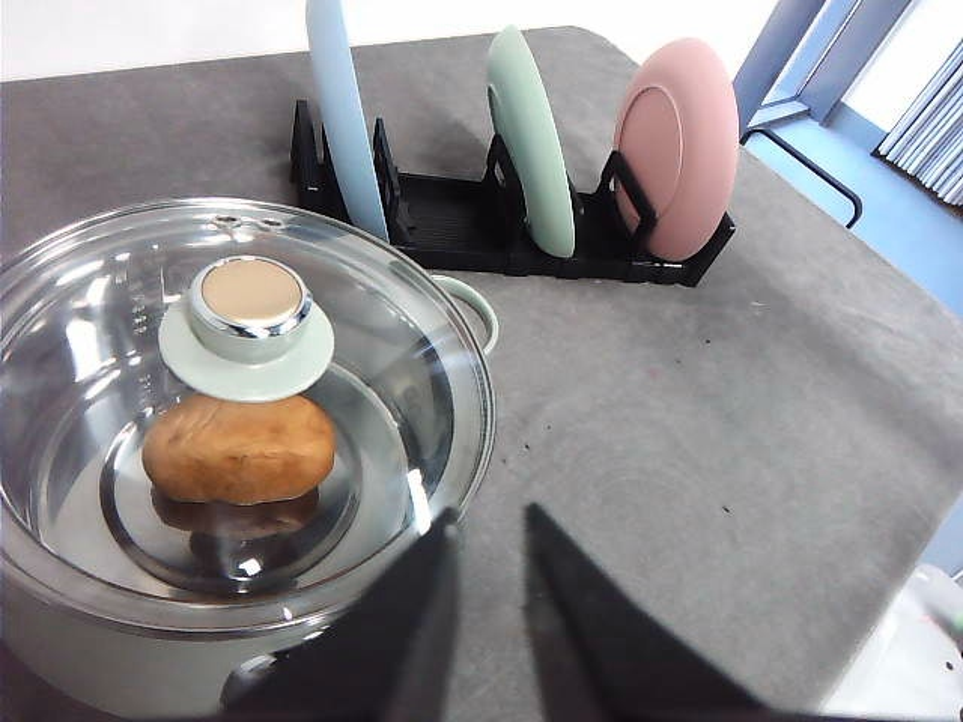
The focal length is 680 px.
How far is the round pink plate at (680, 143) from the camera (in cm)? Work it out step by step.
Actual size ≈ 19.4 cm
Edges: (677, 41), (677, 260)
Apparent size = 260 − 41 = 219 px
Depth = focal length × actual size ÷ apparent size = 680 × 19.4 ÷ 219 = 60.2 cm
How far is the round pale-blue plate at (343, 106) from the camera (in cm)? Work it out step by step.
Actual size ≈ 3.0 cm
Edges: (322, 125), (365, 117)
Apparent size = √((365 − 322)² + (125 − 117)²) = 44 px
Depth = focal length × actual size ÷ apparent size = 680 × 3.0 ÷ 44 = 46.4 cm
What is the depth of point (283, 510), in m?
0.402
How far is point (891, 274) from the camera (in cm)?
87.2
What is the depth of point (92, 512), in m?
0.361
